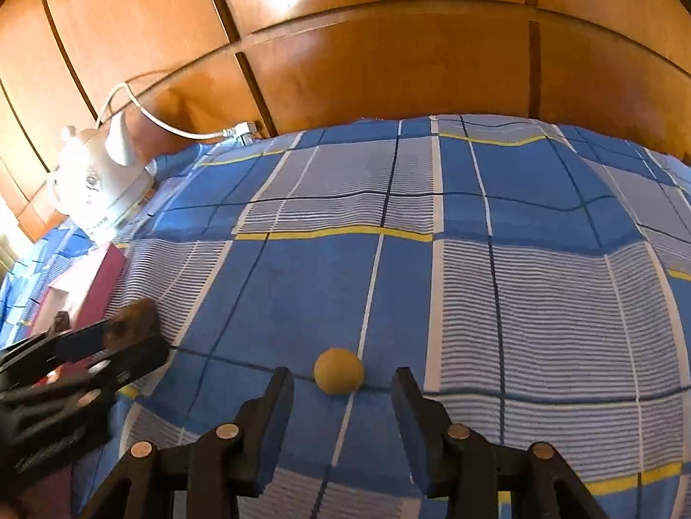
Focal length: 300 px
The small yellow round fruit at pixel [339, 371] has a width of 2.5 centimetres.
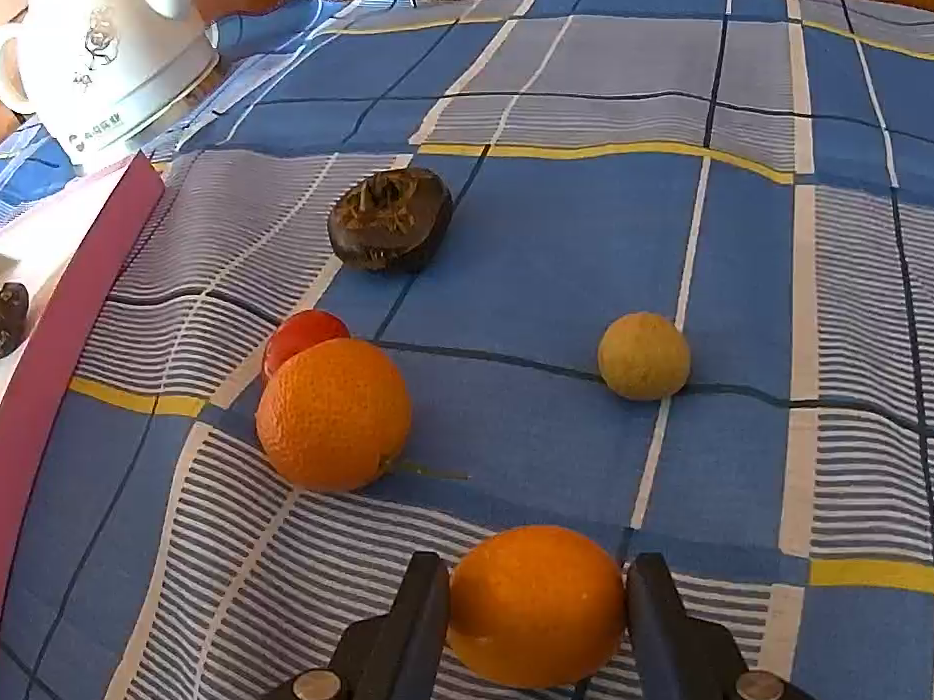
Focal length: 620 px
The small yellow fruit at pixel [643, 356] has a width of 2.5 centimetres.
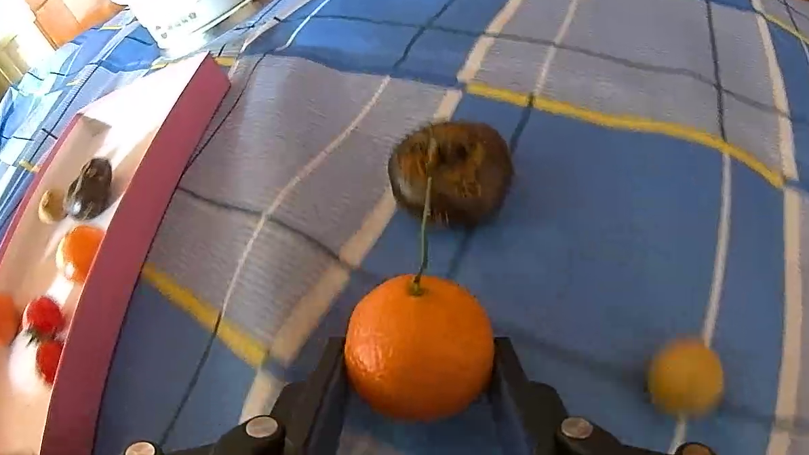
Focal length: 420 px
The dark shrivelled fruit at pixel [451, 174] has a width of 4.7 centimetres.
